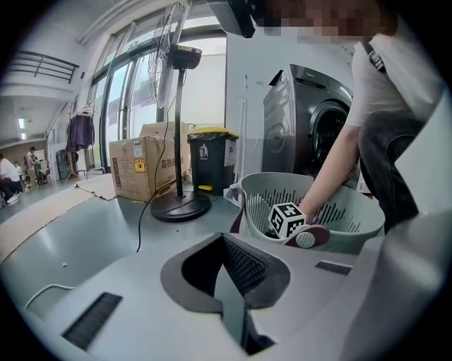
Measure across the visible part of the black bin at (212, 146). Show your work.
Physical size ≈ 50.6 cm
Edges: (208, 190), (214, 127)
Apparent size = √((214 - 208)² + (190 - 127)²) = 63 px
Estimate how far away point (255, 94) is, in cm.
94.0
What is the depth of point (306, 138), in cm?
39.1
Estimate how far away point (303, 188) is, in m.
0.342
